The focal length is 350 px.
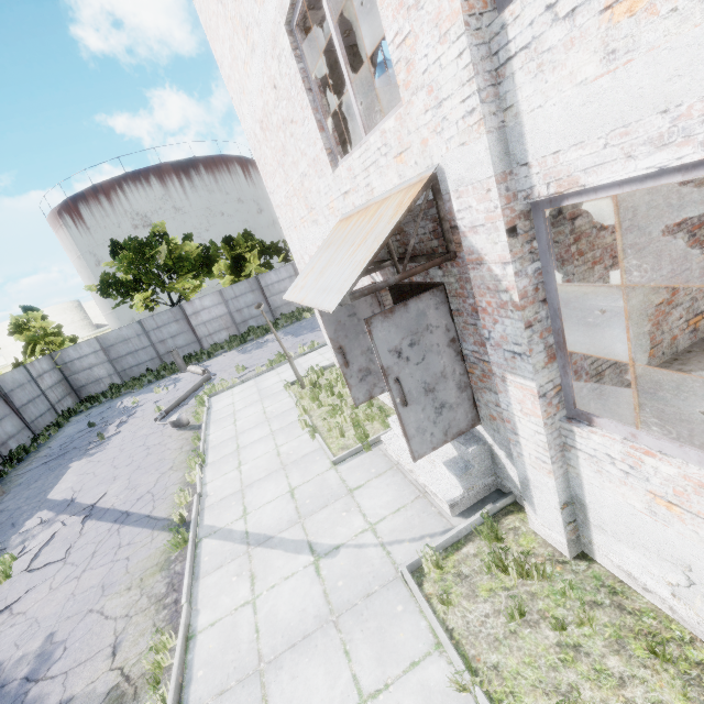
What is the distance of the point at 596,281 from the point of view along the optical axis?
433 cm

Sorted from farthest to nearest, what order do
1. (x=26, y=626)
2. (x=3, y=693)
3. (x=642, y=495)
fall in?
(x=26, y=626) → (x=3, y=693) → (x=642, y=495)

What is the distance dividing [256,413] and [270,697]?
834cm

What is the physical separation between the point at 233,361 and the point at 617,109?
1978cm

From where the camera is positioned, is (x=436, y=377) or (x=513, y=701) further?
(x=436, y=377)

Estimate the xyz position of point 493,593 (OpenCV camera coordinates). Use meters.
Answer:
(1.67, 2.86, 4.16)

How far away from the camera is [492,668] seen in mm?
3531

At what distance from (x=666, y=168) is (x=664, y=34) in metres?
0.67

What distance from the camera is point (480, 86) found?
2.68 m

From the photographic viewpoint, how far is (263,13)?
602 centimetres

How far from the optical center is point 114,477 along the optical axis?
10.9 metres

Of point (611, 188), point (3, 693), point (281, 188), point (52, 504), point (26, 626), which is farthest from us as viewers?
point (52, 504)

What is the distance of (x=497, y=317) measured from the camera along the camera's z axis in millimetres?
3564

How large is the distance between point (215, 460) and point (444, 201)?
883 centimetres

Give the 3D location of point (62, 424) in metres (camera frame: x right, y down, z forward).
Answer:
(-15.92, 3.96, 19.33)

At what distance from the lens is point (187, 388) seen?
58.4 feet

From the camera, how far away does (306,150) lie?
22.5ft

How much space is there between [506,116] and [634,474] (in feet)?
10.6

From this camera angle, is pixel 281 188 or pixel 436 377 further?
pixel 281 188

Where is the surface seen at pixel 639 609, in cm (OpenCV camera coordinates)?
(291, 261, 356)

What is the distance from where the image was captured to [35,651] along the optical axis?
5.69 metres

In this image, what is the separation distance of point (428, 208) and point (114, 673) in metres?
7.47

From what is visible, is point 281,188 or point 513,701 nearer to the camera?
point 513,701
